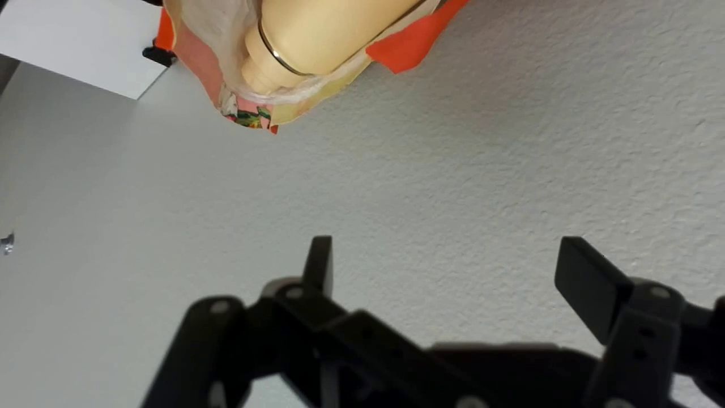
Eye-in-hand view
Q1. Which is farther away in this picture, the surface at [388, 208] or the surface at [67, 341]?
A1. The surface at [67, 341]

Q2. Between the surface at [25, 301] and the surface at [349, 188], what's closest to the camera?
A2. The surface at [349, 188]

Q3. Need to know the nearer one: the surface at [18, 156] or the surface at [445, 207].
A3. The surface at [445, 207]

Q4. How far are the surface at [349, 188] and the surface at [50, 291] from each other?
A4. Approximately 35in

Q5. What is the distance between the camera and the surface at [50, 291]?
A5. Approximately 36in

